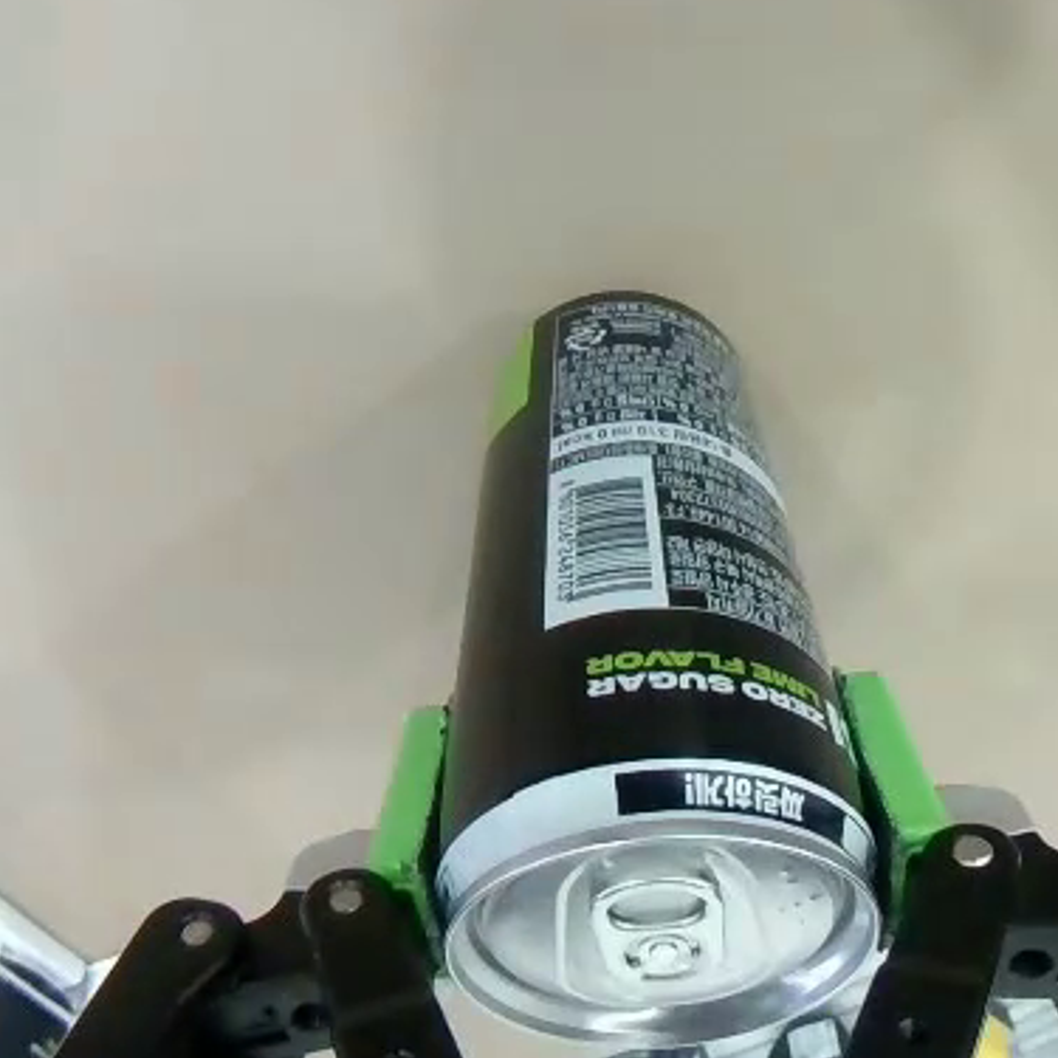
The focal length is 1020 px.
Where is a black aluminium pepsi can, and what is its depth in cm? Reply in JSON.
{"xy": [653, 836], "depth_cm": 10.3}
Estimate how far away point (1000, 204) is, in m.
0.221
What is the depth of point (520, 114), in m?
0.206
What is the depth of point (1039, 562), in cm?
26.8
